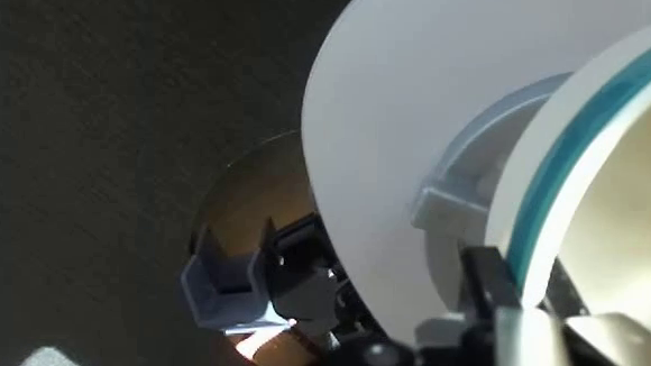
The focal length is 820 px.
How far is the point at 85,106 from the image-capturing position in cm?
133.8

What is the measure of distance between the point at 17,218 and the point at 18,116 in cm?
21.6

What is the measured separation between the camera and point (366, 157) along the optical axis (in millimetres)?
305

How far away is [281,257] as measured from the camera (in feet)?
3.214

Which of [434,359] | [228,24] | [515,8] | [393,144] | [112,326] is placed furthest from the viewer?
[112,326]

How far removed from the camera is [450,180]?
0.951 feet

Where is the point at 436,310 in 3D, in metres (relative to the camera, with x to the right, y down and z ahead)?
(0.044, 0.051, 0.328)

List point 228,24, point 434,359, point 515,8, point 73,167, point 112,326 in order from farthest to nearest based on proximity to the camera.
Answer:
point 112,326, point 73,167, point 228,24, point 515,8, point 434,359

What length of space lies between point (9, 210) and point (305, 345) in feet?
2.247

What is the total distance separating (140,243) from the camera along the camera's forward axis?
4.860ft

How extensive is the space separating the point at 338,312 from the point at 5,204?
2.522 feet

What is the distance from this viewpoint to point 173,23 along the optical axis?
123.4cm

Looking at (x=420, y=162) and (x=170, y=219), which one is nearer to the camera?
(x=420, y=162)

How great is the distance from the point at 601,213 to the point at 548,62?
0.102 meters

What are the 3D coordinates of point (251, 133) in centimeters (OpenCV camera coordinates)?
(-11.6, -7.9, 131.9)

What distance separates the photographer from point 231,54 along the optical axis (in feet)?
4.089

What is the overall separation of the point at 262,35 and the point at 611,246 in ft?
3.515

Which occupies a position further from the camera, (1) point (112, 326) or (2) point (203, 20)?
(1) point (112, 326)

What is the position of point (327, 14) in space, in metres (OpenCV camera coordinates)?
(0.003, -0.243, 1.188)

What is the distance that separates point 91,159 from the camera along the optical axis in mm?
1395

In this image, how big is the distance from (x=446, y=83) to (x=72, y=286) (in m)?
1.398

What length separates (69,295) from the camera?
5.177ft

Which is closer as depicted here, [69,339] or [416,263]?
[416,263]
